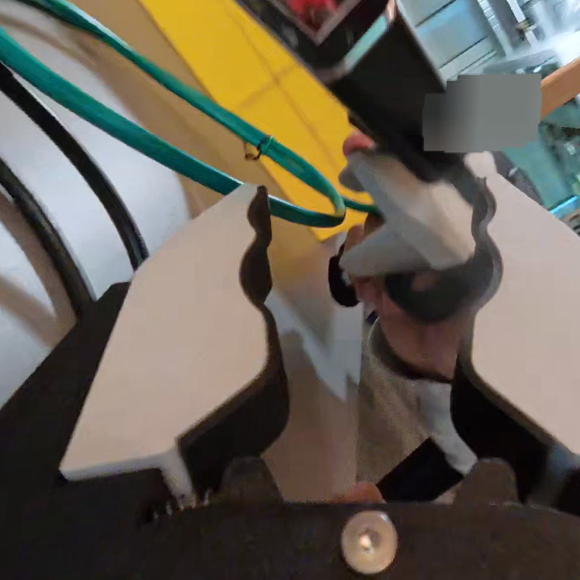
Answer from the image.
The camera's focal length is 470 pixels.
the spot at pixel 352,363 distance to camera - 32.3 cm.
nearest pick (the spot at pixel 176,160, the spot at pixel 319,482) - The spot at pixel 176,160.
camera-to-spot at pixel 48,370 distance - 8.4 cm.
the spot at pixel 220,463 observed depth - 7.5 cm.
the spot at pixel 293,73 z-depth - 34.6 cm.
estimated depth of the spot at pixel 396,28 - 8.6 cm.
